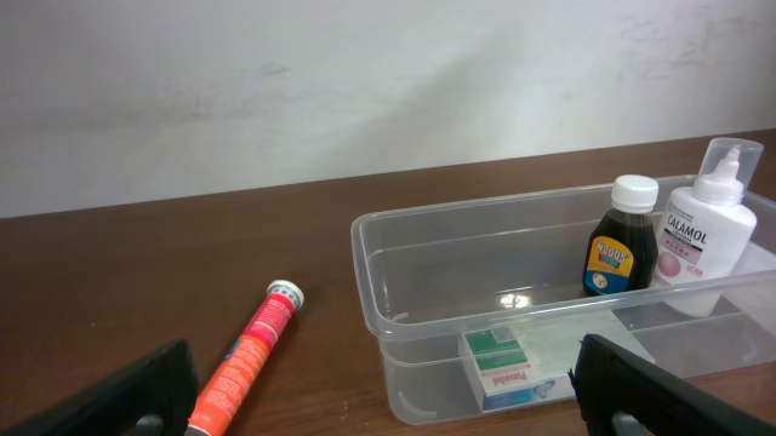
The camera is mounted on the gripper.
If the picture were rotated 90 degrees clockwise, would the white bottle seen at (707,222) appear below or above the orange tube?
Below
From the camera's view, to catch the dark bottle seen at (621,258) before it topples sideways into the orange tube, put the support on its right or left side?
Left
If I slice the image with a vertical cut through the gripper, which piece, left or right, would contain the white bottle seen at (707,222)?
Right
Would the dark bottle seen at (621,258) get closer to the centre if the camera's view shifted right?
Yes
